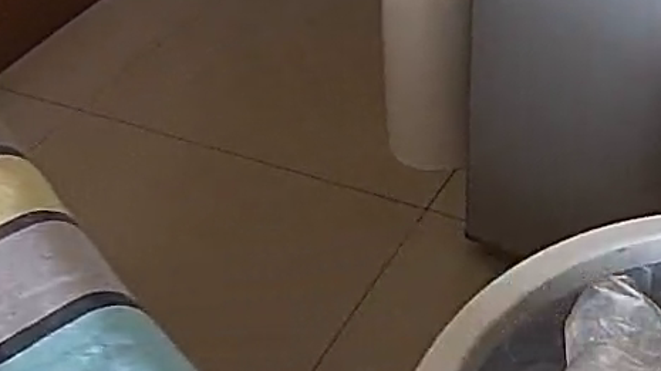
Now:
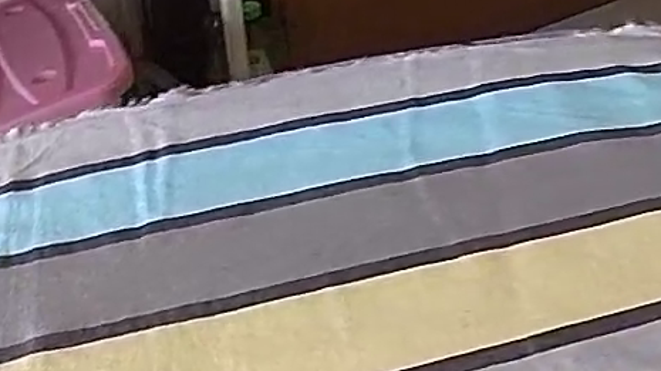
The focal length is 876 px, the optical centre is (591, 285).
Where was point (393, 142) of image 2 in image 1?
out of view
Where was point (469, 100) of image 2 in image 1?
out of view
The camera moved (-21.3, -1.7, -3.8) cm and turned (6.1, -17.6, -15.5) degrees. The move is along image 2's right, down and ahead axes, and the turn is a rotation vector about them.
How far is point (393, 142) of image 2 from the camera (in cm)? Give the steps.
Match in image 1: out of view, so can't triangulate
Depth by eye ≈ 34.9 cm
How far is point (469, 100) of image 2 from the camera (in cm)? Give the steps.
Match in image 1: out of view, so can't triangulate
Depth by eye ≈ 37.7 cm
